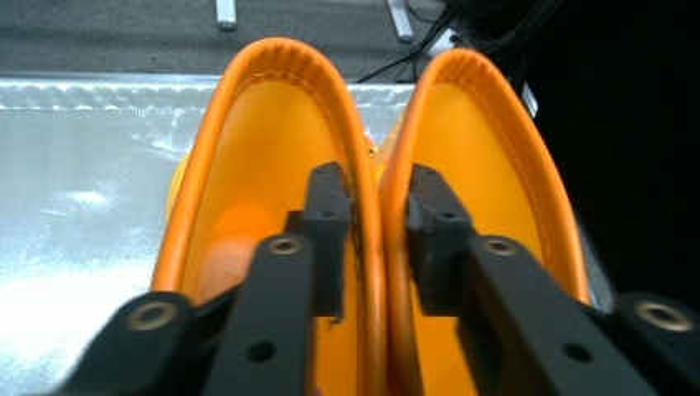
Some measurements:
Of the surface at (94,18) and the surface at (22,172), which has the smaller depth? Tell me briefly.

The surface at (22,172), by the look of it.

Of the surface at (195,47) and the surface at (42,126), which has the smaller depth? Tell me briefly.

The surface at (42,126), by the look of it.

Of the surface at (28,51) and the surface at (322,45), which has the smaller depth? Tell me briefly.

The surface at (28,51), by the look of it.

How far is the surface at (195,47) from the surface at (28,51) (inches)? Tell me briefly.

18.9 in or so.

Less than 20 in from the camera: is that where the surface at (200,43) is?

No.

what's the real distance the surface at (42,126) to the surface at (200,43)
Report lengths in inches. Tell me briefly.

46.1 in or so.

